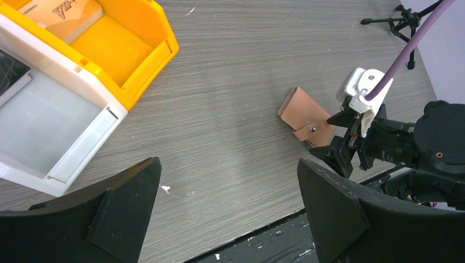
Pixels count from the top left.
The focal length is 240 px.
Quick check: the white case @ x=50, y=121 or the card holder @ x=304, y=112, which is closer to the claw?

I'd say the white case.

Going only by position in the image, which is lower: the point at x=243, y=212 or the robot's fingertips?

The point at x=243, y=212 is lower in the image.

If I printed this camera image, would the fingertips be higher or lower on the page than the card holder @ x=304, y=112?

In the camera image, the fingertips appear lower than the card holder @ x=304, y=112.

